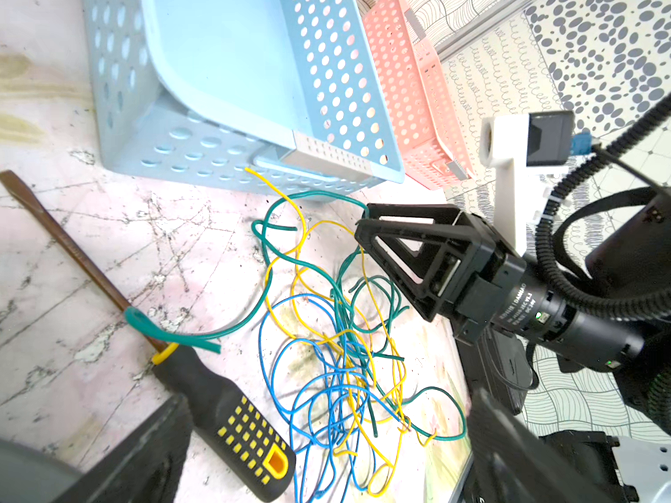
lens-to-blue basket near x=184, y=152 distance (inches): 6.0
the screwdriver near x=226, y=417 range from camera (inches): 5.8
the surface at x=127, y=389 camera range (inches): 5.5
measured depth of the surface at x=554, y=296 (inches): 8.3
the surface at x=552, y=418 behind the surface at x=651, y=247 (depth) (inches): 18.8
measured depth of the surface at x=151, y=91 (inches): 4.5
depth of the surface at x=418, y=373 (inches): 14.2
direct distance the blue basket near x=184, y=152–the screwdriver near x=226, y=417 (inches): 4.9
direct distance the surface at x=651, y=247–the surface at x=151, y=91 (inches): 10.5
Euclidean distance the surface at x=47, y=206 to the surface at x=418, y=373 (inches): 14.1
